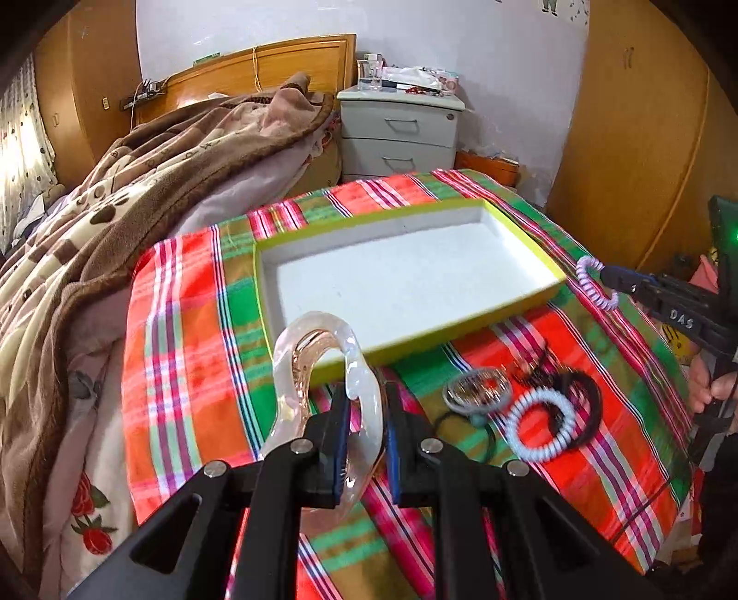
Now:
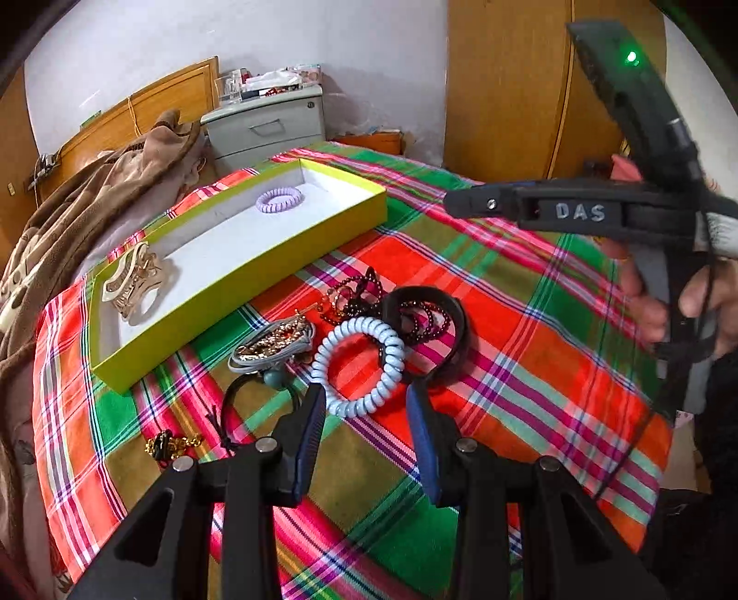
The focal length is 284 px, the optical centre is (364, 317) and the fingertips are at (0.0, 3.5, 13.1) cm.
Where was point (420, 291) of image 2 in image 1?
[581, 374]
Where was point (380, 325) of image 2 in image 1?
[563, 399]
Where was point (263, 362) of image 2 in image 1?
[479, 408]
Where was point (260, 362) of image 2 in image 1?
[477, 407]
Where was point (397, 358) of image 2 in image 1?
[572, 427]
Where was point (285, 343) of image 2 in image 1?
[493, 395]
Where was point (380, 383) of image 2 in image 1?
[557, 442]
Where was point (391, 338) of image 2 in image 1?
[569, 411]
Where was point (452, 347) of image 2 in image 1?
[586, 422]
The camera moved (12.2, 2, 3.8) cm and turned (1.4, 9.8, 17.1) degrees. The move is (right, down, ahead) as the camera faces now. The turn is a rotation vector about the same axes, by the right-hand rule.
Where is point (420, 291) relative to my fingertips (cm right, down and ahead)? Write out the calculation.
Match in image 1: (581, 374)
Lens distortion: too large to triangulate
Estimated depth ~ 17.8 cm
Right of the camera = (x - centre x) * depth / focal length = (420 - 364) * 17.8 / 284 = 3.5 cm
Down from the camera = (y - centre y) * depth / focal length = (291 - 317) * 17.8 / 284 = -1.6 cm
From the fingertips = (right, down, depth) - fingertips = (3.5, -1.6, 17.8) - (0.0, 3.5, 13.1) = (3.5, -5.1, 4.7) cm
Between the fingers? no
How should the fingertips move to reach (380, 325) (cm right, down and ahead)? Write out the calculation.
Match in image 1: (563, 399)
Lens distortion: too large to triangulate
Estimated depth ~ 14.7 cm
Right of the camera = (x - centre x) * depth / focal length = (380 - 364) * 14.7 / 284 = 0.8 cm
Down from the camera = (y - centre y) * depth / focal length = (325 - 317) * 14.7 / 284 = 0.4 cm
From the fingertips = (right, down, depth) - fingertips = (0.8, 0.4, 14.7) - (0.0, 3.5, 13.1) = (0.8, -3.1, 1.6) cm
Between the fingers? no
